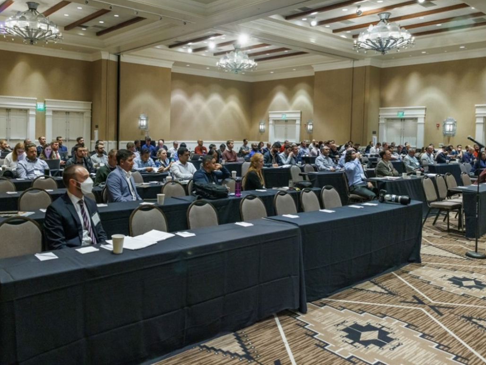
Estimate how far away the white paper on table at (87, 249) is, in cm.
305.1
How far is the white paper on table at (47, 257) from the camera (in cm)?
286.3
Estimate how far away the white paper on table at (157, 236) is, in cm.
340.8
